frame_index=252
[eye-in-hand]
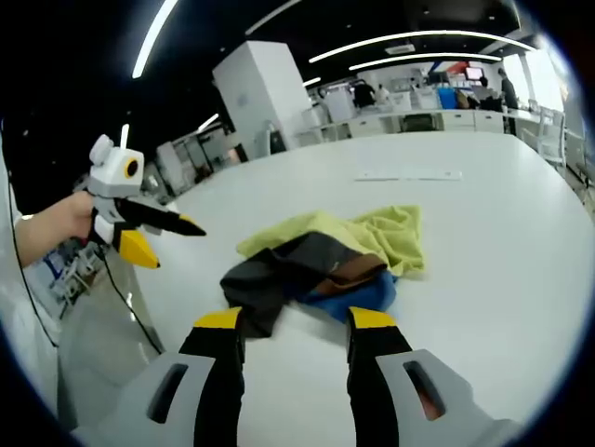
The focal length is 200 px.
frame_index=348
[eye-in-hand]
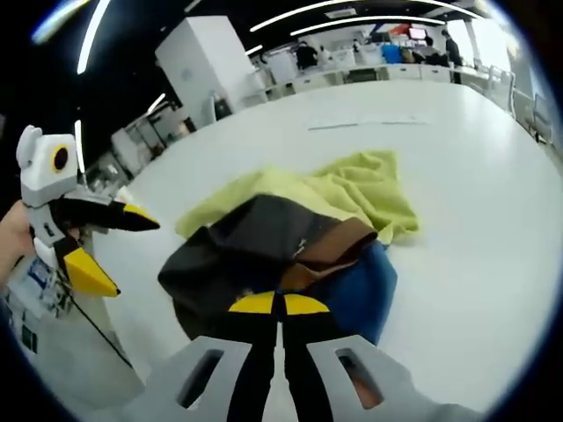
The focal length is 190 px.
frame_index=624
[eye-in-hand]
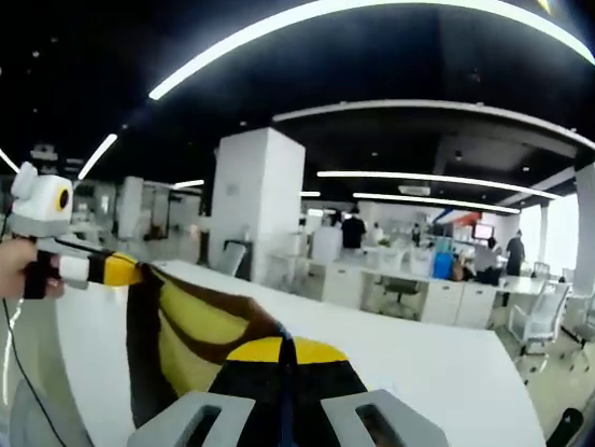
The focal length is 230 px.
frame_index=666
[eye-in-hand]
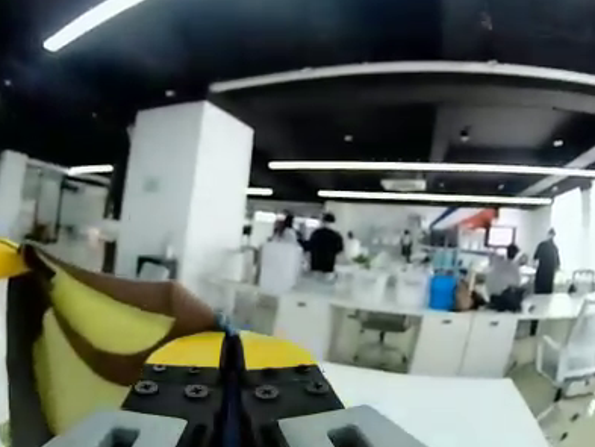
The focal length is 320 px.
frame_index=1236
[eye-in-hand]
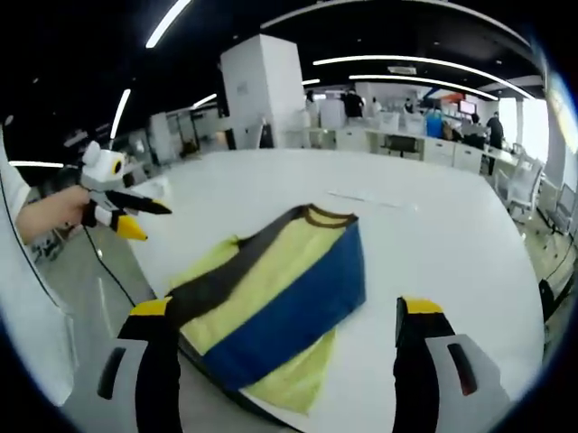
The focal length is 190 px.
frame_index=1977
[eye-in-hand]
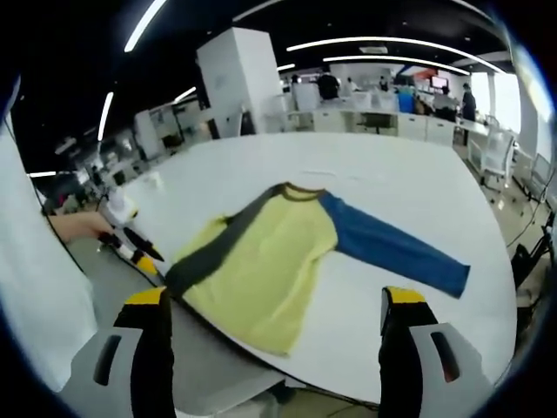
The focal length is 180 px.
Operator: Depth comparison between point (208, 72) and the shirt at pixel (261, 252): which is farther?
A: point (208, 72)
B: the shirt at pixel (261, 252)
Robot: A
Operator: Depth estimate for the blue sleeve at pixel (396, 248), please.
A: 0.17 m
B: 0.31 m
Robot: B
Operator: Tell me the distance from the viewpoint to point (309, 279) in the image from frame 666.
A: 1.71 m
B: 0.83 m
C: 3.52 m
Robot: C
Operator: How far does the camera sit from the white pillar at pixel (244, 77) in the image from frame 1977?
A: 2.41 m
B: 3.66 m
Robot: A
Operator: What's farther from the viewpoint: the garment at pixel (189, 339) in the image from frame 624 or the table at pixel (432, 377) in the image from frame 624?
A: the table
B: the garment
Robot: A
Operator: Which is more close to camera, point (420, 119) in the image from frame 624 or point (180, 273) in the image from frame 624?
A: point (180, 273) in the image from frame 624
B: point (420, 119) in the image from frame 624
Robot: A
